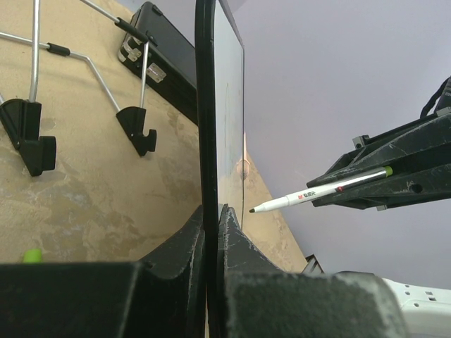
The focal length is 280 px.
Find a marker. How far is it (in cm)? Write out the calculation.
Position in the image: (315, 193)
Endpoints: (250, 212), (391, 170)
Size in the image = √((391 − 250)² + (212 − 170)²) = 147 px
Real size ≈ 12.5 cm
Distance from the camera = focal length × real size / size in the image = 280 × 12.5 / 147 = 23.8 cm
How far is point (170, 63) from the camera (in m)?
0.489
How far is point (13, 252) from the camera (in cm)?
20.6
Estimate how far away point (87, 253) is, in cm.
25.1
